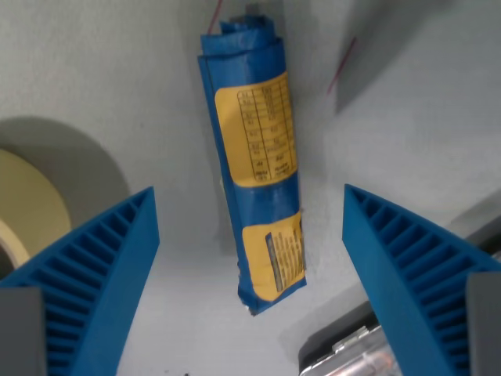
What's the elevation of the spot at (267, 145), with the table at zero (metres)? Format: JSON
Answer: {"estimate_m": 0.030}
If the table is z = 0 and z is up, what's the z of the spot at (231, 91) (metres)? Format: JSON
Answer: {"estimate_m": 0.028}
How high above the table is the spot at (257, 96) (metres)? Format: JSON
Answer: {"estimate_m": 0.030}
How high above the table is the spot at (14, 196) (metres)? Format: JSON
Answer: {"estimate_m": 0.029}
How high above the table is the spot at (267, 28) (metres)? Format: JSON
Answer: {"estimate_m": 0.024}
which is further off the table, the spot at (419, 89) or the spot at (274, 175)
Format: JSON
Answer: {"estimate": "spot at (274, 175)"}
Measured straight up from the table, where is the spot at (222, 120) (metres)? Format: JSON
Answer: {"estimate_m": 0.025}
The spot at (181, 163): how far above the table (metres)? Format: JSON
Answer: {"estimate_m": 0.000}
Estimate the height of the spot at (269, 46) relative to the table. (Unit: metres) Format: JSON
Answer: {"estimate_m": 0.028}
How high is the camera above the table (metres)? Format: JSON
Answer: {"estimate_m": 0.236}
